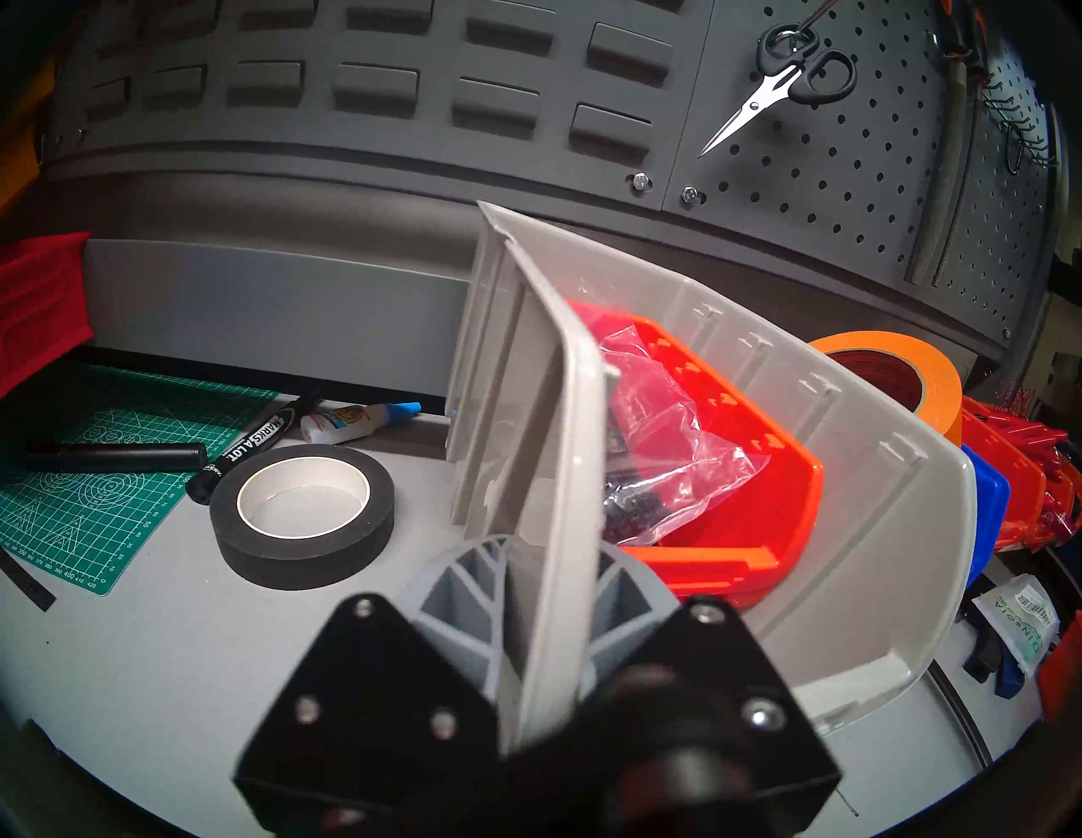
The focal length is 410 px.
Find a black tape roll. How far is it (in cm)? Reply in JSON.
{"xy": [302, 563], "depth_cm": 20.7}
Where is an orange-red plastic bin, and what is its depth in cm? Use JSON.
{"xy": [783, 499], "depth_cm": 15.2}
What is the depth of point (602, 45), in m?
0.214
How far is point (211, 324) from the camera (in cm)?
24.9
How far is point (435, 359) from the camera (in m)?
0.274
